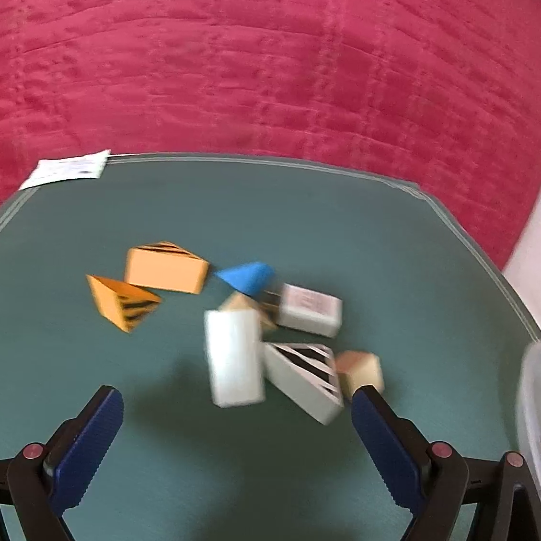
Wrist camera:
What's the end-to-end length of the white block in centimeters?
6.2 centimetres
Check whether the white block measures more than 7.2 centimetres from side to side. Reply YES or NO.
NO
Compute the norm of the vector from the green table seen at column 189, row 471 to the striped wedge seen at column 305, row 375. Report lengths in centimeters.
8.6 centimetres
Tell me the distance from the viewpoint to the white block. Report lengths in centimeters.
17.7 centimetres
